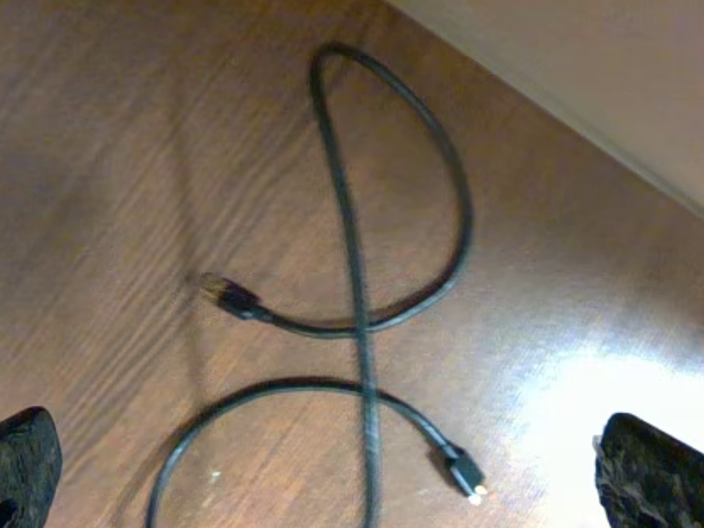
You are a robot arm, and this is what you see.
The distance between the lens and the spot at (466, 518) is 30.2 cm.
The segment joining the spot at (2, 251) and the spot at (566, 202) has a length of 31.2 cm.
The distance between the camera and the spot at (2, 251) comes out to 29.0 cm.
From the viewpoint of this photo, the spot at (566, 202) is 31.2 cm away.
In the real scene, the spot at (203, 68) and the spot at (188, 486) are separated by 22.9 cm, point to point.
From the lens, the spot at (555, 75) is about 28.4 cm away.
